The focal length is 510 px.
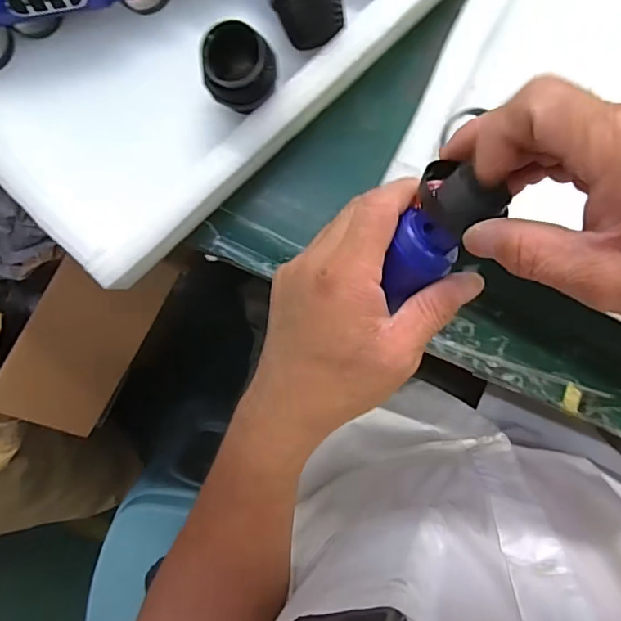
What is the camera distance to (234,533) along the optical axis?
0.283 meters

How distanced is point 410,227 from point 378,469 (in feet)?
0.862

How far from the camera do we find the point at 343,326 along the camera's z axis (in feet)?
0.776

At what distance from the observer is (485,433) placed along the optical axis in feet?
1.425

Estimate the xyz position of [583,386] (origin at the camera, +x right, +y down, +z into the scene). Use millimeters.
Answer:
(202, 56, 373)

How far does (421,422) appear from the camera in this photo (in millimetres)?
454

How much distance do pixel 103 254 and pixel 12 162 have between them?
0.091m

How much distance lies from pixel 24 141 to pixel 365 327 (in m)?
0.287

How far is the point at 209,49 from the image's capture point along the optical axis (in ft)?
1.035

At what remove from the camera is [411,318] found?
253 millimetres

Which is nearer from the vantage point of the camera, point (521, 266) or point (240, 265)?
point (521, 266)

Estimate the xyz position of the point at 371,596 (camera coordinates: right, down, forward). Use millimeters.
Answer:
(33, 149, 269)

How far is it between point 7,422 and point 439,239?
645mm

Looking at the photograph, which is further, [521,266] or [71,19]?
[71,19]

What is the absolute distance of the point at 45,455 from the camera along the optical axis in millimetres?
769

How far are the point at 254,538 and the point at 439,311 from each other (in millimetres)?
159

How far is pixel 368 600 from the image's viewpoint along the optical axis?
26.7 cm

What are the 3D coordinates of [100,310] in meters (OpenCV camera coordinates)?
(-0.259, 0.000, 0.640)

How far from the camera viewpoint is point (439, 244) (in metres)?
0.247

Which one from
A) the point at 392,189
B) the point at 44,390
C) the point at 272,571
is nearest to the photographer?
the point at 392,189

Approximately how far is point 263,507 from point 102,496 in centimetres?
89.2

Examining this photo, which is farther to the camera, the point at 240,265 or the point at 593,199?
the point at 240,265

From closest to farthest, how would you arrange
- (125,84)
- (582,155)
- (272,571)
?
(582,155)
(272,571)
(125,84)
